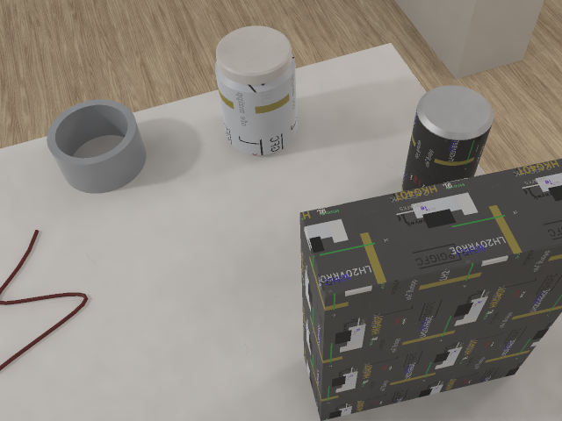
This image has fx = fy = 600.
From the viewpoint of this photo, the can near (447, 137) is 51.0cm away.
In this image, the depth of the jar near (257, 89) is roughly 58.0cm.
From the viewpoint of this photo, point (127, 67) is 186.7cm away.
Point (322, 306) sits 33.2cm from the camera.
In the real scene, the jar near (257, 89) and point (322, 306) are separated by 30.4cm, point to point.
The estimated distance from point (125, 101) to point (297, 76) is 116.1cm.
Checking point (125, 101) against point (442, 151), the one with less depth is point (442, 151).
